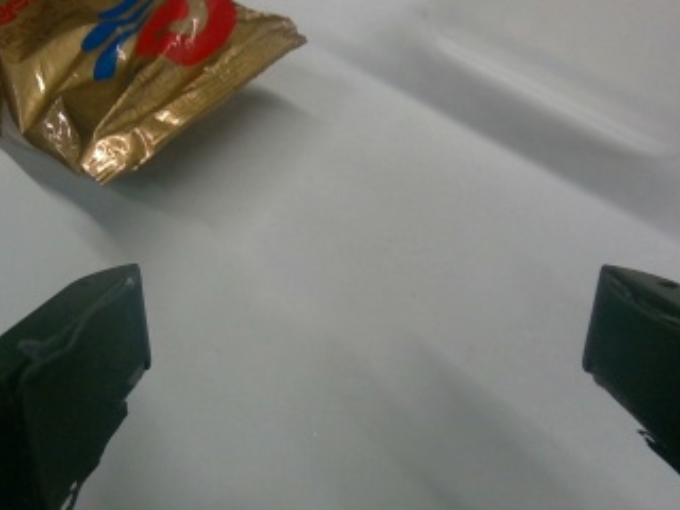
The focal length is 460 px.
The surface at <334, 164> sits 180 mm from the camera.
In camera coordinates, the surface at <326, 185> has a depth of 174 mm.
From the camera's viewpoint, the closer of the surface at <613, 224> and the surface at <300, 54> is the surface at <613, 224>.
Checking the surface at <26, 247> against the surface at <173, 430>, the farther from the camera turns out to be the surface at <26, 247>.
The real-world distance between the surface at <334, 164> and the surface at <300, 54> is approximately 71 mm.
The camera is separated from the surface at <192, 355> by 140 mm.
